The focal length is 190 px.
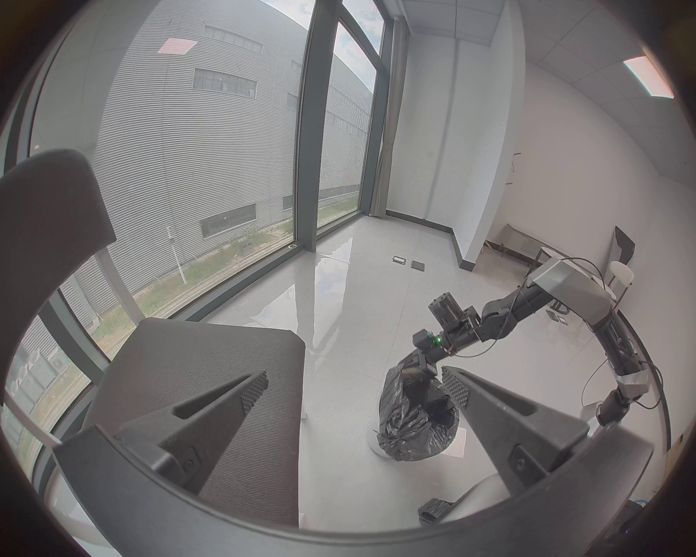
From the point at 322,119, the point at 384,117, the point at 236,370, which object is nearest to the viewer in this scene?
the point at 236,370

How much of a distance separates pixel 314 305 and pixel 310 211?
28.83 inches

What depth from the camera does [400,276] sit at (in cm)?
138.0

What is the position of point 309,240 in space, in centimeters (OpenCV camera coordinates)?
(-29.8, -31.2, 148.4)

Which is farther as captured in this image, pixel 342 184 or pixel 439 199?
pixel 439 199

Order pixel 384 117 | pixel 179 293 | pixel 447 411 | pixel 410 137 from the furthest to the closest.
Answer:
pixel 410 137, pixel 384 117, pixel 179 293, pixel 447 411

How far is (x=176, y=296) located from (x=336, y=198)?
1727mm

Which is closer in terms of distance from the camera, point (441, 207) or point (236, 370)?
point (236, 370)

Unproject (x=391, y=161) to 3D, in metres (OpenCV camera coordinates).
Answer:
(0.651, -1.711, 2.424)

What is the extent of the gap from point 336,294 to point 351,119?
5.978 feet

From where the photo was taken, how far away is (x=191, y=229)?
71.0 centimetres

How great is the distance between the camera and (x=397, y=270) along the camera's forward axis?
4.766ft

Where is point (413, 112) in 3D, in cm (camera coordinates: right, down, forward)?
(90.5, -228.4, 195.7)

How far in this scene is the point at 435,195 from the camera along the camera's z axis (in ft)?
7.969

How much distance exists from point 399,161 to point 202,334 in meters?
2.940

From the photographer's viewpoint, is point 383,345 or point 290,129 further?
point 290,129

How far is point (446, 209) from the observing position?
8.075 ft

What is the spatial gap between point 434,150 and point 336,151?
151.4 cm

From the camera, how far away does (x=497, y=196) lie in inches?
48.40

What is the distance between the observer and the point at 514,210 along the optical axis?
2006 mm

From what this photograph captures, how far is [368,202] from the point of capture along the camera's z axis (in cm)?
259.6

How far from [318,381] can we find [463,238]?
6.403ft

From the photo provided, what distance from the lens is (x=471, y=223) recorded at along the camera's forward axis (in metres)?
1.612
